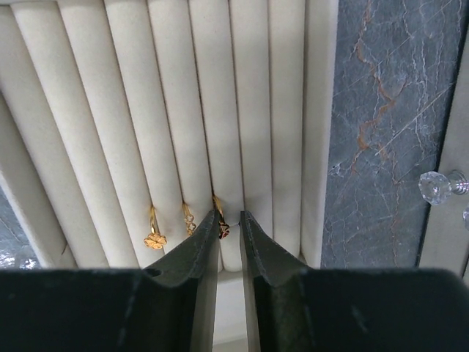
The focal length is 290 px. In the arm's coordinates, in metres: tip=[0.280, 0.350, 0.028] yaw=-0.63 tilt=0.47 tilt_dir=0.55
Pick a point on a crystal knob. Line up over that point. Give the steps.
Crystal knob: pixel (437, 186)
Spot straight below the gripper: (229, 215)
Gap right in the image: about 0.113 m
Gap up in the image: about 0.011 m
Image right, in the arm's axes = (cos(yaw), sin(yaw)) = (cos(-0.63), sin(-0.63)) = (0.808, -0.589)
Image up, in the arm's axes = (-sin(yaw), cos(yaw)) = (0.589, 0.808)
Move = gap right * image right + gap up * image up = 0.113 * (0.808, -0.589) + 0.011 * (0.589, 0.808) = (0.098, -0.058) m
Target = tip + move = (0.280, 0.350) + (0.098, -0.058) = (0.378, 0.292) m
Length of the move = sqrt(0.098^2 + (-0.058)^2) = 0.114 m
Lined up before the move (within 0.02 m)? 0.114 >= 0.02, so no
